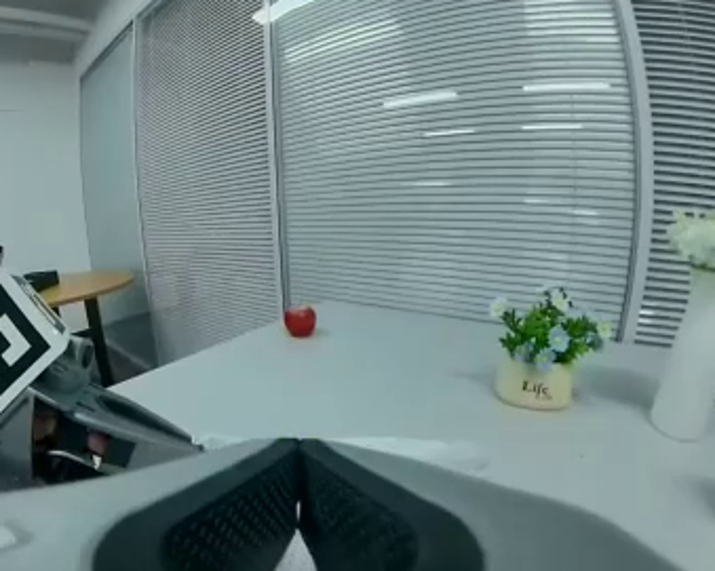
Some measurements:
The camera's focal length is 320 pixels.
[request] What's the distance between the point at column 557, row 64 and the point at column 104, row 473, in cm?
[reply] 111.1 cm
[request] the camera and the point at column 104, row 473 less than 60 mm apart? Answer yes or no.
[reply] No
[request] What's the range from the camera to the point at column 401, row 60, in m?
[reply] 0.854 m
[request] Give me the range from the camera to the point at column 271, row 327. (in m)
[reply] 0.846 m
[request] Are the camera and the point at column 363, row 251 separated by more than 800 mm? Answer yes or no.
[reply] Yes
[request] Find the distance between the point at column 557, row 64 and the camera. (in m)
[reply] 0.680 m
